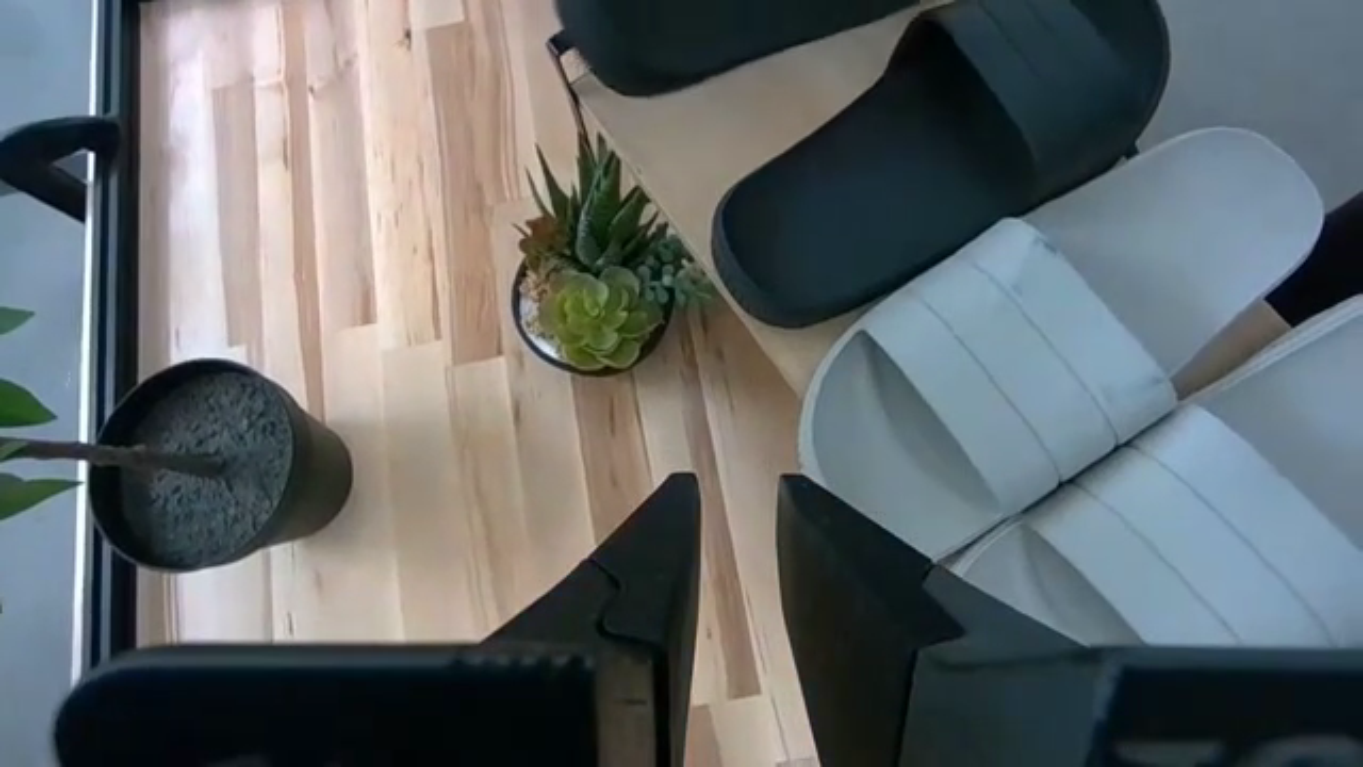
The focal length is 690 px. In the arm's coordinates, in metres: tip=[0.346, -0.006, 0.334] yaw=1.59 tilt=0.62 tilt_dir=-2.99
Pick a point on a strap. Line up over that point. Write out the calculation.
Strap: pixel (1057, 84)
Spot straight below the gripper: (755, 560)
Error right in the picture ≈ 0.127 m
Error up in the picture ≈ 0.181 m
Picture right, in the arm's axes = (cos(yaw), sin(yaw)) = (cos(1.59), sin(1.59)) = (-0.019, 1.000)
Picture up, in the arm's axes = (-sin(yaw), cos(yaw)) = (-1.000, -0.019)
Move = error right × picture right + error up × picture up = 0.127 × (-0.019, 1.000) + 0.181 × (-1.000, -0.019) = (-0.183, 0.124) m
New position = tip + move = (0.346, -0.006) + (-0.183, 0.124) = (0.163, 0.118) m
Distance to move = √((-0.183)² + 0.124²) = 0.221 m
Lined up already (within 0.02 m)? 0.221 ≥ 0.02, so no
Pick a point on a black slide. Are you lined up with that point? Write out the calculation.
Black slide: pixel (1010, 103)
Spot straight below the gripper: (755, 560)
Error right in the picture ≈ 0.106 m
Error up in the picture ≈ 0.171 m
Picture right, in the arm's axes = (cos(yaw), sin(yaw)) = (cos(1.59), sin(1.59)) = (-0.019, 1.000)
Picture up, in the arm's axes = (-sin(yaw), cos(yaw)) = (-1.000, -0.019)
Move = error right × picture right + error up × picture up = 0.106 × (-0.019, 1.000) + 0.171 × (-1.000, -0.019) = (-0.173, 0.103) m
New position = tip + move = (0.346, -0.006) + (-0.173, 0.103) = (0.173, 0.097) m
Distance to move = √((-0.173)² + 0.103²) = 0.201 m
Lined up (within 0.02 m)? 0.201 ≥ 0.02, so no
